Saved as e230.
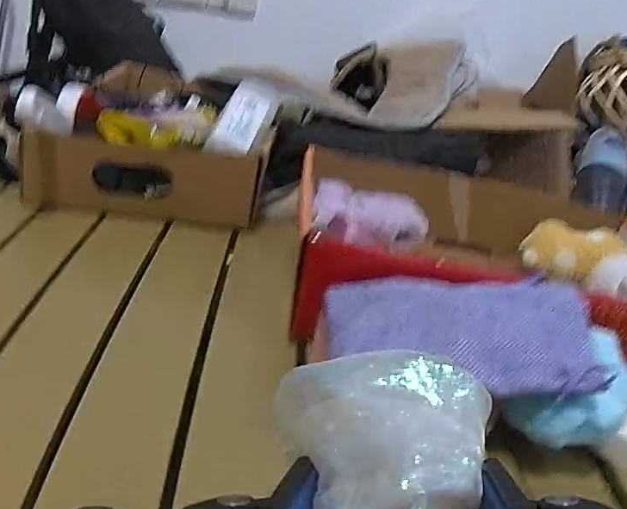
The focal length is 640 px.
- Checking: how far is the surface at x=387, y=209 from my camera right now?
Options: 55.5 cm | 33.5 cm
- 55.5 cm
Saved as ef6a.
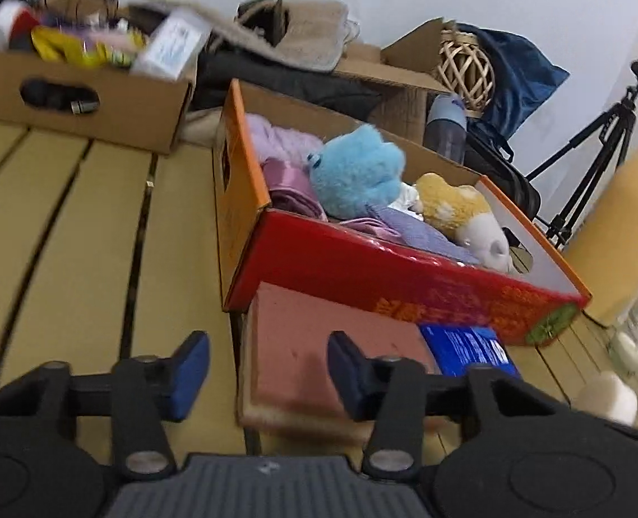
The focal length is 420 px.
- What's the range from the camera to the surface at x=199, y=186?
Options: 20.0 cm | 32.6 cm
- 32.6 cm
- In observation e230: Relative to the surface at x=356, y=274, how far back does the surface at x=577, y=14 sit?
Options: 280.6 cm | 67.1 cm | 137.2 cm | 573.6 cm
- 67.1 cm
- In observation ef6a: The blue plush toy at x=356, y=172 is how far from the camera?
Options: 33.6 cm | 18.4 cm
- 33.6 cm
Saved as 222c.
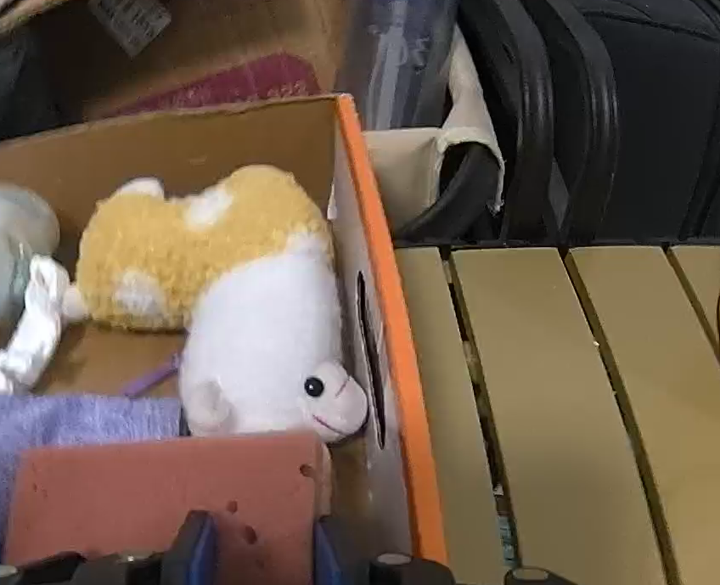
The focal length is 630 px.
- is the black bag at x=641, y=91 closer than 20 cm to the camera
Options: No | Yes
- No
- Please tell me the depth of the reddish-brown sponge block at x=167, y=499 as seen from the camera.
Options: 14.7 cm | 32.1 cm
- 14.7 cm
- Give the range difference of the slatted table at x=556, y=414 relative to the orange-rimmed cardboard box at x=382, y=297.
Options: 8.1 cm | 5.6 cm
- 5.6 cm
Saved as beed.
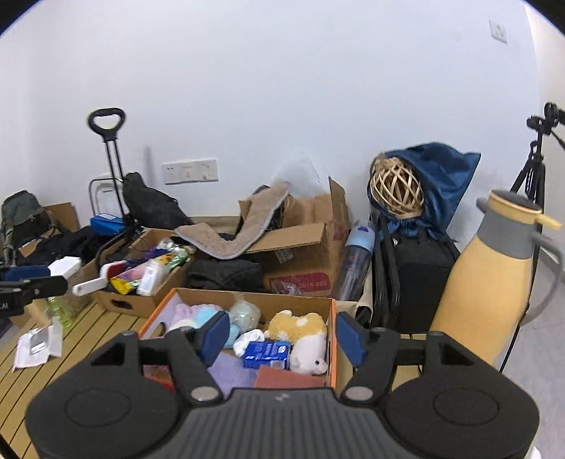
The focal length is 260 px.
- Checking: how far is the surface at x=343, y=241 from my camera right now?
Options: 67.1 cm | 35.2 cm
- 67.1 cm
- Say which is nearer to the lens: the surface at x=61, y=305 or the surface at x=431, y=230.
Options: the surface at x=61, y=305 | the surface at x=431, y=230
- the surface at x=61, y=305
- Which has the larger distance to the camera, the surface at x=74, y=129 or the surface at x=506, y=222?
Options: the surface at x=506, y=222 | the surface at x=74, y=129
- the surface at x=74, y=129
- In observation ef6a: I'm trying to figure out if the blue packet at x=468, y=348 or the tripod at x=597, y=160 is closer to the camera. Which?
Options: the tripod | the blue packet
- the blue packet
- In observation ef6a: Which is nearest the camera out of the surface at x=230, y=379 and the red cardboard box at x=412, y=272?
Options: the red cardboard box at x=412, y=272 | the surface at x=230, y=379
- the surface at x=230, y=379
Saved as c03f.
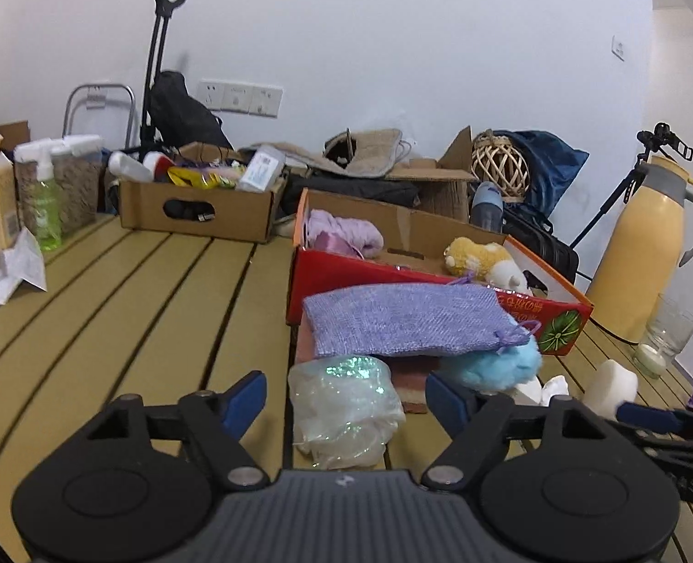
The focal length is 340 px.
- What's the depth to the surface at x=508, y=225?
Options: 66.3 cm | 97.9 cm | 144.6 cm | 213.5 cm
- 66.3 cm
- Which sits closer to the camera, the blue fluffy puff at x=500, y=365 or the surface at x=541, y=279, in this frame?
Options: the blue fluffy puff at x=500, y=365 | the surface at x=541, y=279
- the blue fluffy puff at x=500, y=365
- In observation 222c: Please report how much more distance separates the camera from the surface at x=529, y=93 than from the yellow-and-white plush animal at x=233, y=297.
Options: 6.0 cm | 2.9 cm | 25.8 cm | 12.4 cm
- 6.0 cm
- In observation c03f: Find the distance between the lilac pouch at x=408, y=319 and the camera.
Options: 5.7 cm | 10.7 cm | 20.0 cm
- 20.0 cm
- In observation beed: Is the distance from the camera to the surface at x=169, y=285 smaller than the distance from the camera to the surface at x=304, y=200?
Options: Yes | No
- Yes
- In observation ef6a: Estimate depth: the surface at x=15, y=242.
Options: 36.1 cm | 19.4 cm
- 19.4 cm
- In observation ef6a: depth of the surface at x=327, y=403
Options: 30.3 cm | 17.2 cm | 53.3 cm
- 17.2 cm
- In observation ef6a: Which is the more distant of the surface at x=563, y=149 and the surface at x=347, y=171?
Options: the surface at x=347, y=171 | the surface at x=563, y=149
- the surface at x=563, y=149
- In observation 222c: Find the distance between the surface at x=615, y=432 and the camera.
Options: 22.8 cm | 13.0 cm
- 22.8 cm
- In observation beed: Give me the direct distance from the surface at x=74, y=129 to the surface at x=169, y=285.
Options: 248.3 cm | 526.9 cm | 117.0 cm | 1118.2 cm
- 117.0 cm
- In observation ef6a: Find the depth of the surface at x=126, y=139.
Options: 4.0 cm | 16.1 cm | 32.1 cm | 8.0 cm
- 32.1 cm
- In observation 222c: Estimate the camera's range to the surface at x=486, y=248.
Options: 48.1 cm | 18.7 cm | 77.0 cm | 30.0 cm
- 30.0 cm
